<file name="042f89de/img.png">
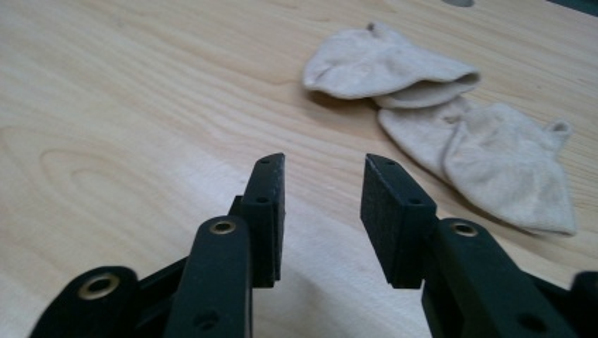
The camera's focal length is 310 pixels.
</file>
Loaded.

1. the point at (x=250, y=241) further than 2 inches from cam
yes
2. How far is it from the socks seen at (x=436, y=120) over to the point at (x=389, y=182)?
About 5.1 inches.
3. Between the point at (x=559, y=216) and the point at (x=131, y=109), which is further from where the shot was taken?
I think the point at (x=131, y=109).
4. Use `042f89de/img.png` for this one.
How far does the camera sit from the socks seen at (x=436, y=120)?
It's about 7.6 inches away.
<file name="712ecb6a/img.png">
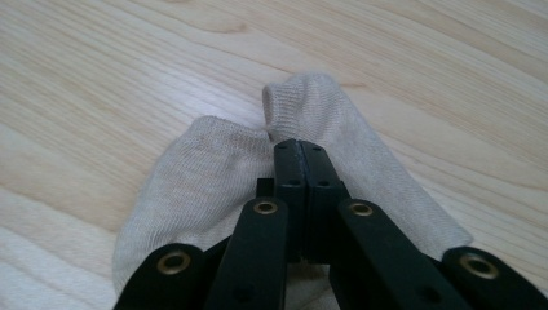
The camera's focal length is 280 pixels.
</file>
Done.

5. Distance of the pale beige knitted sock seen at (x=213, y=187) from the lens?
About 3.7 inches from the camera.
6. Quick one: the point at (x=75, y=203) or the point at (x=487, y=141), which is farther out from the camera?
It would be the point at (x=487, y=141).
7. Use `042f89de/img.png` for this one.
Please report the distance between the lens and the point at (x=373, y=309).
The camera is 5.0 inches from the point at (x=373, y=309).
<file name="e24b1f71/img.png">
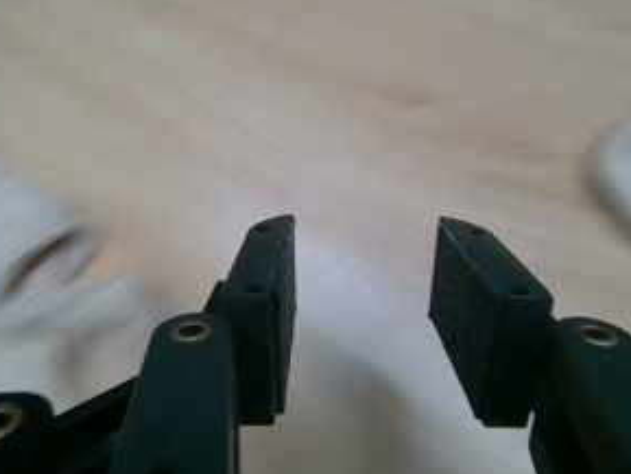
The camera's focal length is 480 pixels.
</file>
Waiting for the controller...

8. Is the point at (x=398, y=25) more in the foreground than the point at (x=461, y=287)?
no
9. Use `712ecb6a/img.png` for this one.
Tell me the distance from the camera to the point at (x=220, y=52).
Close to 5.3 inches.
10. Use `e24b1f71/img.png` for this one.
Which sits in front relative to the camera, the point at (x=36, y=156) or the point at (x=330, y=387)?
Closer: the point at (x=330, y=387)
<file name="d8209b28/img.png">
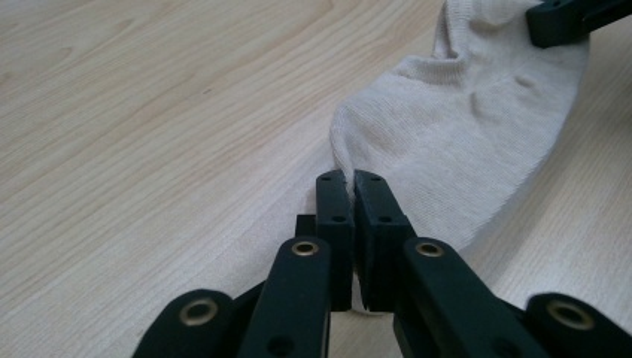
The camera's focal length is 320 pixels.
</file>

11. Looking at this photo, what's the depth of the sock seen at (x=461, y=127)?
Estimated at 5.8 inches.
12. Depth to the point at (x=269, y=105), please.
The point at (x=269, y=105) sits about 8.1 inches away.
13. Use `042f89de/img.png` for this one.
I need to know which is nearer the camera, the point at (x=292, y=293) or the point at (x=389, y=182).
It looks like the point at (x=389, y=182) is nearer.
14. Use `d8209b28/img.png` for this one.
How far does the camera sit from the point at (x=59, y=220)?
Its depth is about 6.6 inches.
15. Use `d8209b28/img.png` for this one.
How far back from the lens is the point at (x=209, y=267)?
About 6.0 inches from the camera.
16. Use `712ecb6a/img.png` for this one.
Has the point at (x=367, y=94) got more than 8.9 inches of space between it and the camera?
no
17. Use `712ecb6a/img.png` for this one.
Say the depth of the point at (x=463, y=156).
The depth is 5.1 inches.
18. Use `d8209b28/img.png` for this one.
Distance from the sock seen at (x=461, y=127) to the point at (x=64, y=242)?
~7.9 inches
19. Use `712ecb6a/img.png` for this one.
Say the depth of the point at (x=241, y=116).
The point at (x=241, y=116) sits about 4.8 inches away.
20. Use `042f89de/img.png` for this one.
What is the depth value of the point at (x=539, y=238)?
I'd say 6.3 inches.
